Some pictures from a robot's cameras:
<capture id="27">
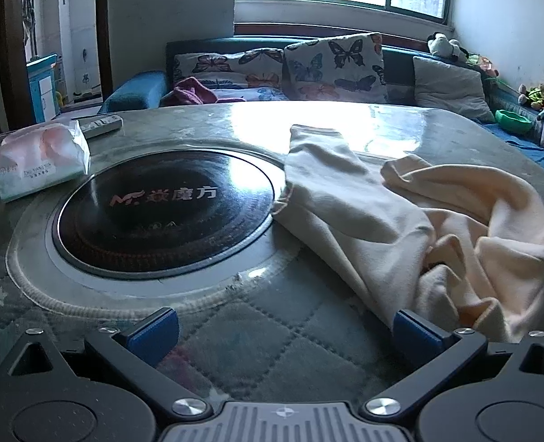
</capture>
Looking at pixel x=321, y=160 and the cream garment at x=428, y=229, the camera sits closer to the cream garment at x=428, y=229.
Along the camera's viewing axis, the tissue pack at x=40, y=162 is 31.0 cm out.
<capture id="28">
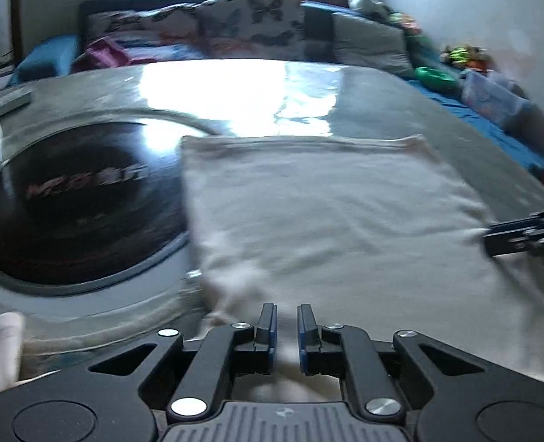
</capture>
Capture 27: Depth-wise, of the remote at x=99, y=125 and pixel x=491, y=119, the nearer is the remote at x=99, y=125.
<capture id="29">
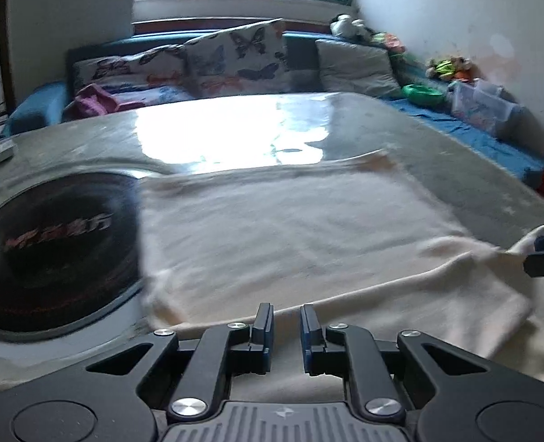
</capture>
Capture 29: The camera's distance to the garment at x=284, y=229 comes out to 27.0 cm.
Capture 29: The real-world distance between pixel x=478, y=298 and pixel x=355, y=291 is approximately 10.0 cm.
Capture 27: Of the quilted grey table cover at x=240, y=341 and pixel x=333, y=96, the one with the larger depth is pixel x=333, y=96.
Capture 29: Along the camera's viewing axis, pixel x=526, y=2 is 126.4 cm out.
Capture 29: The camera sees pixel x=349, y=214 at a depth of 29.5 cm.
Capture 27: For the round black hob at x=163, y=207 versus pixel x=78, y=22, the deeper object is pixel x=78, y=22.
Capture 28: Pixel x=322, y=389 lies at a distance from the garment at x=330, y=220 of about 13.4 cm.
